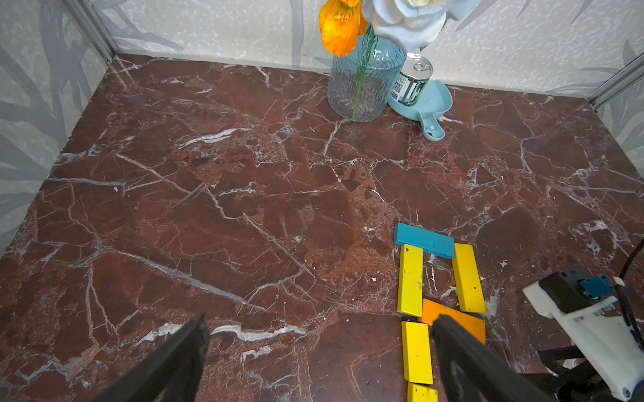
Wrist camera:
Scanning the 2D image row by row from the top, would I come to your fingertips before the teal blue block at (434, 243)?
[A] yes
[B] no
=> [B]
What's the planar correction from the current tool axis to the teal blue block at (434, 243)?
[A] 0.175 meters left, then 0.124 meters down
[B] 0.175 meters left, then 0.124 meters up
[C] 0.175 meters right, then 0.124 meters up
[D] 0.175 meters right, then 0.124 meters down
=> [D]
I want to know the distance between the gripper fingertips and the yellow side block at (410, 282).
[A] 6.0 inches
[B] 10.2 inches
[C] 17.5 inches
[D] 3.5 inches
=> [B]
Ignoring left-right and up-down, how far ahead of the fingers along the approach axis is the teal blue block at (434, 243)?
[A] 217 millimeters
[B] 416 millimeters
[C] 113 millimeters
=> [A]
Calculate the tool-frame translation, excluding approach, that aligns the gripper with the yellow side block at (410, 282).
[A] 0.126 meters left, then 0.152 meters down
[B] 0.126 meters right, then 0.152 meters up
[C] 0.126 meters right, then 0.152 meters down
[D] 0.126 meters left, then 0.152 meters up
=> [C]
